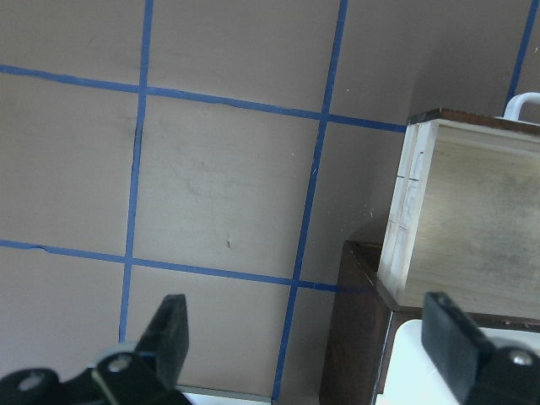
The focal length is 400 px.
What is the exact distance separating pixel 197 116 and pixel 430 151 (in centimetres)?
29.8

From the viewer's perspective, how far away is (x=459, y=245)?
0.430m

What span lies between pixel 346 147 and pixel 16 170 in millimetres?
445

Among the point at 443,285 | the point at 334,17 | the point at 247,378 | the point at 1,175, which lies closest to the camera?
the point at 443,285

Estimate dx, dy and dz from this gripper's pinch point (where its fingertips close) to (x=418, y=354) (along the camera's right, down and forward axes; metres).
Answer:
(0.113, 0.096, 0.187)

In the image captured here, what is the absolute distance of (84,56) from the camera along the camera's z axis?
1.645ft

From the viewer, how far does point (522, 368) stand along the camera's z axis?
9.2 cm

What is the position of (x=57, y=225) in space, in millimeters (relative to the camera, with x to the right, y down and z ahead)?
(-303, 34, 545)

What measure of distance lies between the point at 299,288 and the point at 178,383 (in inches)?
9.28

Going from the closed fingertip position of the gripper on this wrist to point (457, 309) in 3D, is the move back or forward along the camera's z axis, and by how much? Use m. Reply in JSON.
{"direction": "back", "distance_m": 0.033}

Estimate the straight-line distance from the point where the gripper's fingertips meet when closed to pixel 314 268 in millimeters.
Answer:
409

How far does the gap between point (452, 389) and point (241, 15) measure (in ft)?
1.590

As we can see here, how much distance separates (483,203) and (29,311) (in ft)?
2.028

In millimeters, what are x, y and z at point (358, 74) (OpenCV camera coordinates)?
(106, -164, 512)

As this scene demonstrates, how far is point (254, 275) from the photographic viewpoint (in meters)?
0.563

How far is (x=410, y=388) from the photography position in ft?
1.160

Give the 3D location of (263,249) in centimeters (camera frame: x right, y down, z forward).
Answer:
(-1.8, 6.8, 55.6)

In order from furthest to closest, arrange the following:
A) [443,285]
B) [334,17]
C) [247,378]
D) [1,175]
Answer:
1. [247,378]
2. [1,175]
3. [334,17]
4. [443,285]

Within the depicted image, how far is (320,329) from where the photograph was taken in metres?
0.581

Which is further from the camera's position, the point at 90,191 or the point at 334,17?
the point at 90,191

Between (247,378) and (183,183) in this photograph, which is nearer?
(183,183)

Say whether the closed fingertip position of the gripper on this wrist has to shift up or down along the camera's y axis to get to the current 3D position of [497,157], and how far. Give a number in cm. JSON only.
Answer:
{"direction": "up", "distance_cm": 8.6}

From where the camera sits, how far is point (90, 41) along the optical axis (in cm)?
49.8

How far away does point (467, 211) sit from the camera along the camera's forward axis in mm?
426

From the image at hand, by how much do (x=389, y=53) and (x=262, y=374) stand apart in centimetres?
48.8

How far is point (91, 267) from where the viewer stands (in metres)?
0.558
